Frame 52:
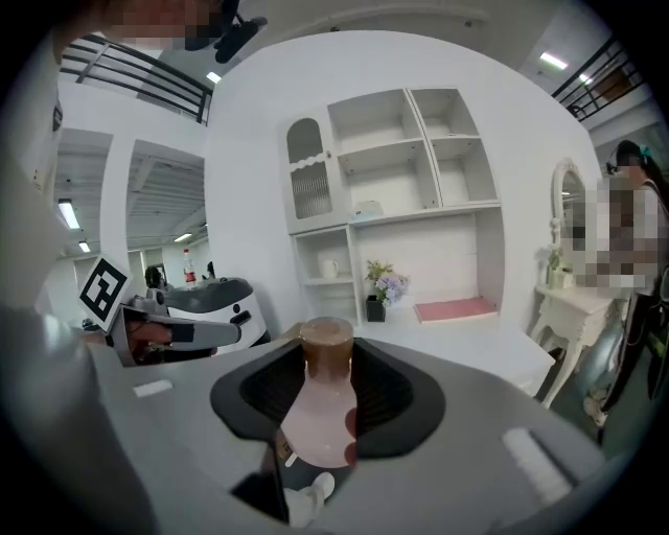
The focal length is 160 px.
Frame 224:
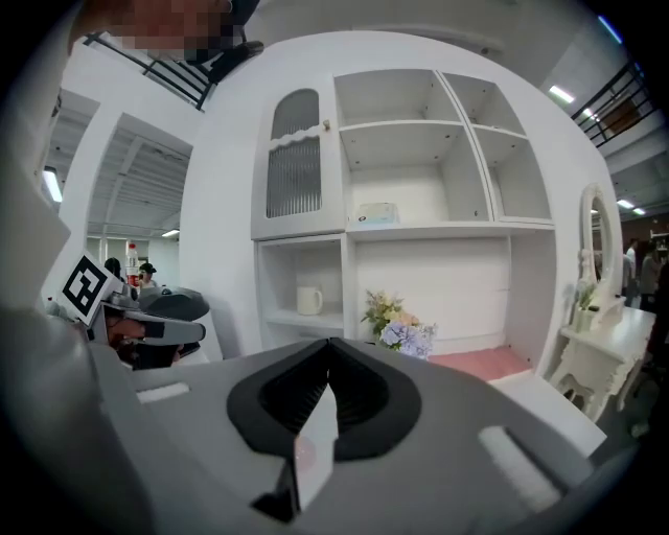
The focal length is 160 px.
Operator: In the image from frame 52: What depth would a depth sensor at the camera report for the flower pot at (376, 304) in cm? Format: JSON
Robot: {"answer_cm": 83.2}
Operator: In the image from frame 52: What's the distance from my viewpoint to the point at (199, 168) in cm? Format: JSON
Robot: {"answer_cm": 149.6}
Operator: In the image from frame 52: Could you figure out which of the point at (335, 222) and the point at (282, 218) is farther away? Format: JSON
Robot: {"answer": "point at (282, 218)"}
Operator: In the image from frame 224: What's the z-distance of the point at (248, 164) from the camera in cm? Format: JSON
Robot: {"answer_cm": 84.2}
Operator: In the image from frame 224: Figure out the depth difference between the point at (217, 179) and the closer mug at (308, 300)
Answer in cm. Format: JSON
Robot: {"answer_cm": 41.6}
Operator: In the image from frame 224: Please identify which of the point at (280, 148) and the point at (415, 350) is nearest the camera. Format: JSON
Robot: {"answer": "point at (415, 350)"}
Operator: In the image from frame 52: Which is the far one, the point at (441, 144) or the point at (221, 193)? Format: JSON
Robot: {"answer": "point at (221, 193)"}
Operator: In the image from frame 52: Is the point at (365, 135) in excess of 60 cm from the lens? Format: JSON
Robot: {"answer": true}
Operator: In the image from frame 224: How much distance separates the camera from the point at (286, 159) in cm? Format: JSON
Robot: {"answer_cm": 45.6}
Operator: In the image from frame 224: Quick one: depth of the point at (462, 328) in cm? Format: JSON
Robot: {"answer_cm": 57.1}
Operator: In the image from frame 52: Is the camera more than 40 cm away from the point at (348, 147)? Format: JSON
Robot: {"answer": true}
